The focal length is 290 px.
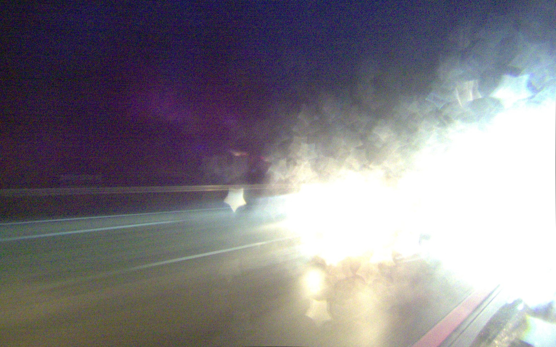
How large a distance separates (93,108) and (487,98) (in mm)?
67907

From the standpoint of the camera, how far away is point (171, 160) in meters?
20.8

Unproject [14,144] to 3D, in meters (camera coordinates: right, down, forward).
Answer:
(-15.39, -1.47, 17.00)

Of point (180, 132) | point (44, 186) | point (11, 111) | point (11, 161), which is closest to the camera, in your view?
point (44, 186)

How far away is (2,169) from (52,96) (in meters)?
5.39

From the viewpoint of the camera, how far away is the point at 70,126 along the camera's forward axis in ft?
77.7

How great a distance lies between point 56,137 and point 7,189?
321 inches

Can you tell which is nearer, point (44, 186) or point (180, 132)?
point (44, 186)

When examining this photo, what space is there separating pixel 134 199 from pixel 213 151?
24835 millimetres

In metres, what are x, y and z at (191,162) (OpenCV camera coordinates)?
(-10.36, -0.98, 36.08)

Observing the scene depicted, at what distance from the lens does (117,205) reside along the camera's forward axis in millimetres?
13108

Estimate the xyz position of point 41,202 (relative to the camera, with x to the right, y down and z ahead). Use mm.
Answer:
(-9432, 1273, 11667)

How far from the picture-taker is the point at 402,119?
50.7m

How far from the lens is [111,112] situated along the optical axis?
1960 cm

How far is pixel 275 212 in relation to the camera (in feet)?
34.5

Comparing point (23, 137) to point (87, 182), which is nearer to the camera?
point (87, 182)

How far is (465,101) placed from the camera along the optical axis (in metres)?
64.0

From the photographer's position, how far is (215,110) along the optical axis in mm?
39498

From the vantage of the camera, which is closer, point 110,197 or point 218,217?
point 218,217

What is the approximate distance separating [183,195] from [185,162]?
2249 cm

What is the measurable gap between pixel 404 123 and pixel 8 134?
51338mm

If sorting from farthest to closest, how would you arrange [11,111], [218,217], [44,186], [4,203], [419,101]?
[419,101] > [11,111] > [44,186] > [4,203] > [218,217]

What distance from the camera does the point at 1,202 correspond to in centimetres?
1091
